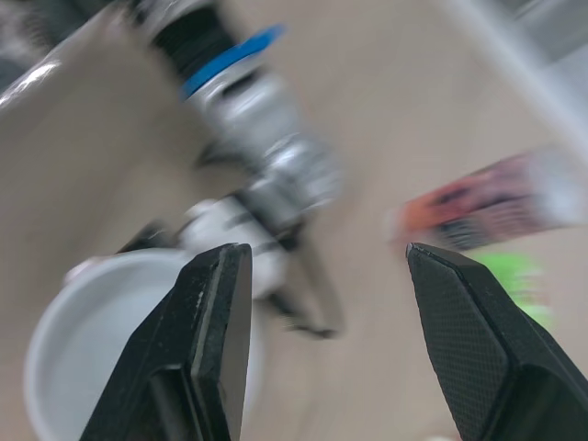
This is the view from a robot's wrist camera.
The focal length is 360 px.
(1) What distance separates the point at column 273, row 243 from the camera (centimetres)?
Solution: 23.3 cm from the camera.
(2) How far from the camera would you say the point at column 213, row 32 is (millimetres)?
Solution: Somewhere near 227 mm.
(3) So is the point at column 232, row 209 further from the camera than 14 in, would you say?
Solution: Nope.
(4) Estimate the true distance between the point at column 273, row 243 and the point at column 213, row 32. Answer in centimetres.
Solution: My estimate is 13.8 cm.
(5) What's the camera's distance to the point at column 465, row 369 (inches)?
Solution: 2.8 in.
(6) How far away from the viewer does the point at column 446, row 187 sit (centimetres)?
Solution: Roughly 32.4 cm from the viewpoint.
